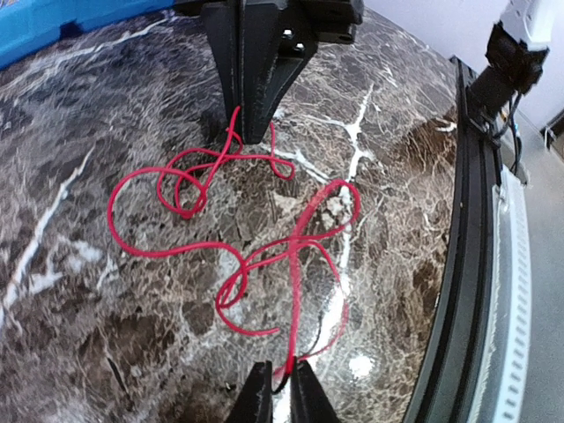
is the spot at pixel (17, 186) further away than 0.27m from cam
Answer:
No.
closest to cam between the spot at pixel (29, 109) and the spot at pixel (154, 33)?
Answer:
spot at pixel (29, 109)
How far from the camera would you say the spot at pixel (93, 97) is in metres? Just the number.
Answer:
0.180
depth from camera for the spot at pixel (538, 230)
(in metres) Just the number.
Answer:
0.276
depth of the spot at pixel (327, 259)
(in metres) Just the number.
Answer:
0.173
